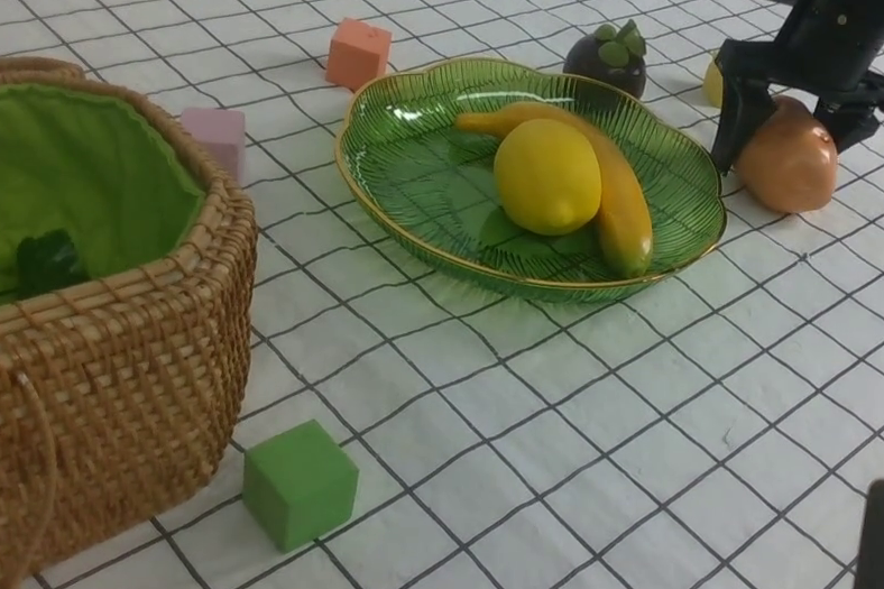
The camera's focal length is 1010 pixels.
> How far apart, point to point, are the basket at <33, 421> and the mangosteen at <606, 56> in inches? Digits only.
19.7
> How far is the mangosteen at <606, 56> from me, looking through this camera in inches? Digits only.
29.5
> would the mangosteen at <606, 56> be more than 3 in across
Reply YES or NO.
NO.
